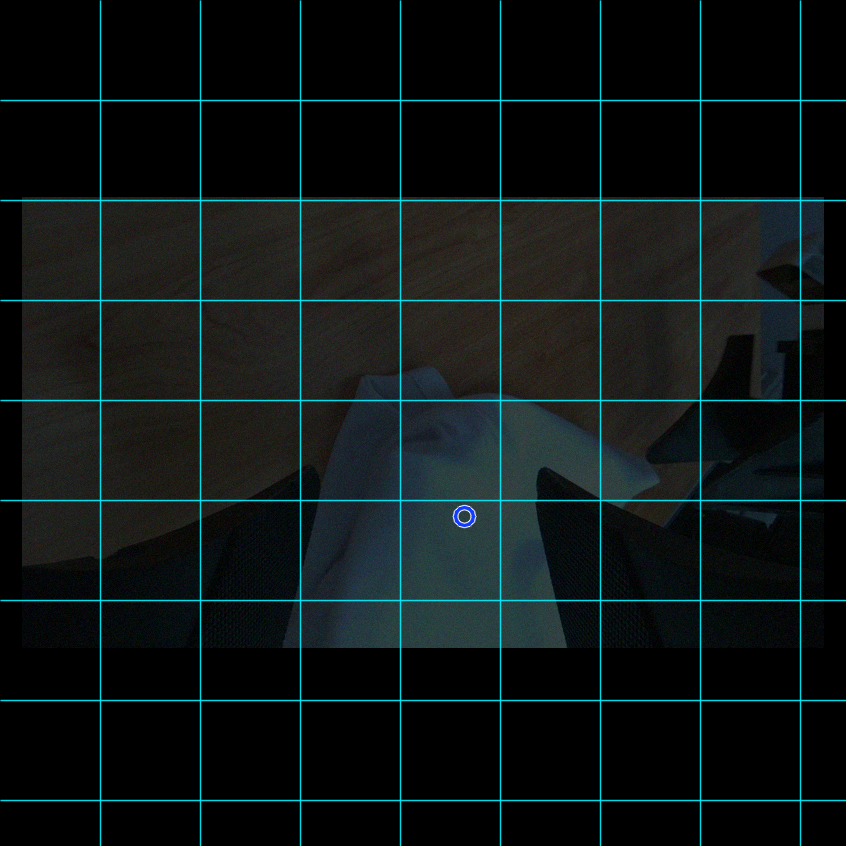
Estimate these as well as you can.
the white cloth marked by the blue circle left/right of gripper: right
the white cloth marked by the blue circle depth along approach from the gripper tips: 26 millimetres
